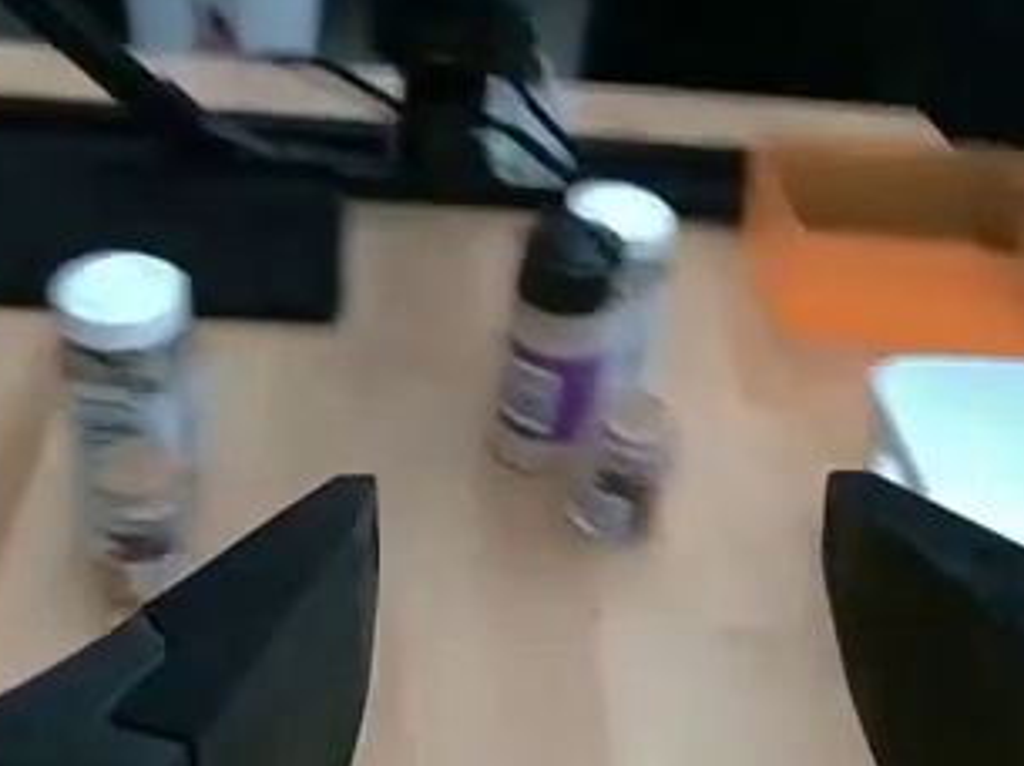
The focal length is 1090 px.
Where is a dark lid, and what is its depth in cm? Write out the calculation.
Location: (572, 253)
Endpoints: (557, 315), (581, 220)
Span in pixels = √((581 - 557)² + (315 - 220)²) = 98 px
Actual span ≈ 4.1 cm
Depth = focal length · actual span / span in pixels = 1090 · 4.1 / 98 = 45.6 cm
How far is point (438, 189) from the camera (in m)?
0.662
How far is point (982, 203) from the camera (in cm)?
66.6
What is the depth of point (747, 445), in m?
0.524
